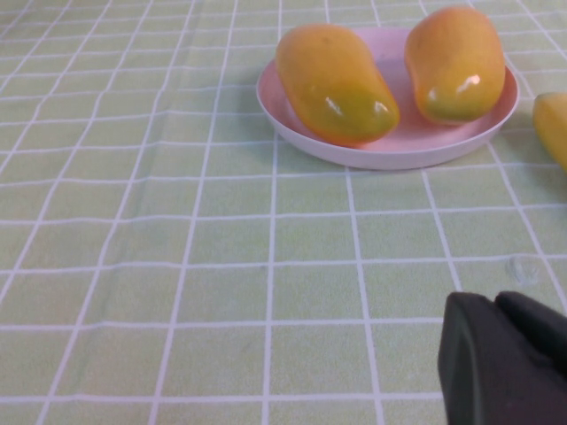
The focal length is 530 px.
If the yellow skin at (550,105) had been mistakenly moved to exactly where the mango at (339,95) is, which way would it need to go back in the image, right or left? right
Suppose the yellow skin and the mango switched positions. On which side of the mango would the yellow skin then be, right or left? left
